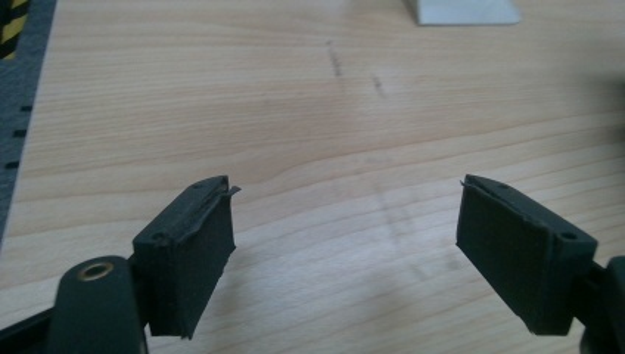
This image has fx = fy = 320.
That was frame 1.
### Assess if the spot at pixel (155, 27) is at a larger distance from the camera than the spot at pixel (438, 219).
Yes

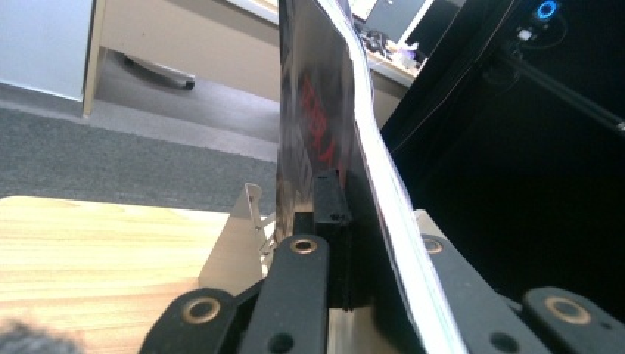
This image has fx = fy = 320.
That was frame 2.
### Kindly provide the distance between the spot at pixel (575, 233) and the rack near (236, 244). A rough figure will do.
About 1291 millimeters

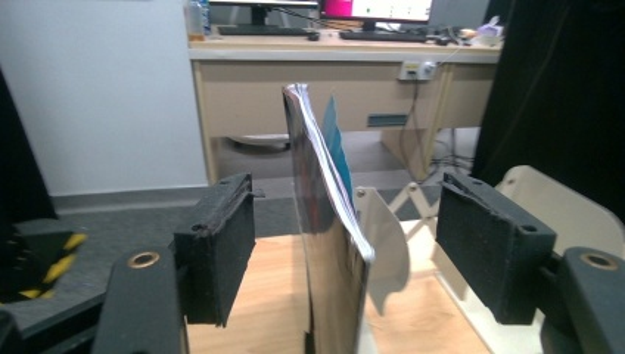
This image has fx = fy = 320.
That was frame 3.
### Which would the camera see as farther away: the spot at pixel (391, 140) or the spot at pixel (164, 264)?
The spot at pixel (391, 140)

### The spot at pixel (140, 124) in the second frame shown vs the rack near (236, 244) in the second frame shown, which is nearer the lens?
The rack near (236, 244) in the second frame shown

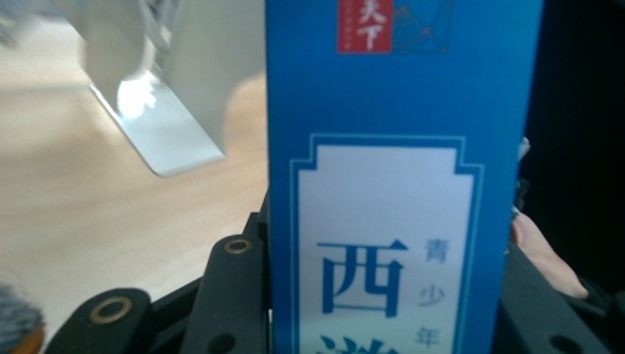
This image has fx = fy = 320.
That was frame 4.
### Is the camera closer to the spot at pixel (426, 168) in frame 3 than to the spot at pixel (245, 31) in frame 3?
No

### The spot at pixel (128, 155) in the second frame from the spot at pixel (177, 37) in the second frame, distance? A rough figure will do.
About 531 millimeters

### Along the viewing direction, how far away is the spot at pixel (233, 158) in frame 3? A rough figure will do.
About 2039 millimeters

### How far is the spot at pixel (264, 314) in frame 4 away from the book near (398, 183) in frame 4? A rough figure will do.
About 37 millimeters

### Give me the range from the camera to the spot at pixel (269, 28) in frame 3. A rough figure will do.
About 1548 millimeters

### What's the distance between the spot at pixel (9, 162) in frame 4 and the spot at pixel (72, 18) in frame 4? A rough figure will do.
About 142 millimeters

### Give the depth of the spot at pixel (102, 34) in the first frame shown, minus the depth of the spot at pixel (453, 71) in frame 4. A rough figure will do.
128 millimeters

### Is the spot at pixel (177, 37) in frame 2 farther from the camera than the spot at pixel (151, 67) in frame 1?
Yes

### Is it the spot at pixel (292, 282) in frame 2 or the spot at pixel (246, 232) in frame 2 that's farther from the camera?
The spot at pixel (246, 232) in frame 2

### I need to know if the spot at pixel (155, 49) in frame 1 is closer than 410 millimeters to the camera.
Yes

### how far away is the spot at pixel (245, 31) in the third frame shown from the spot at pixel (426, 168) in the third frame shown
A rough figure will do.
About 1249 millimeters

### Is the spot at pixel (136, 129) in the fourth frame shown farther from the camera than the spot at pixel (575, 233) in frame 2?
No

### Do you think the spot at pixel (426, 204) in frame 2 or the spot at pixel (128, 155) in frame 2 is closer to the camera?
The spot at pixel (128, 155) in frame 2

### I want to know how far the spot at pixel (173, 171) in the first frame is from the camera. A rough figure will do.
About 141 millimeters

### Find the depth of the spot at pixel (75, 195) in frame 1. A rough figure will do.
About 130 millimeters

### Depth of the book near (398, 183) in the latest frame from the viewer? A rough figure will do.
About 54 millimeters

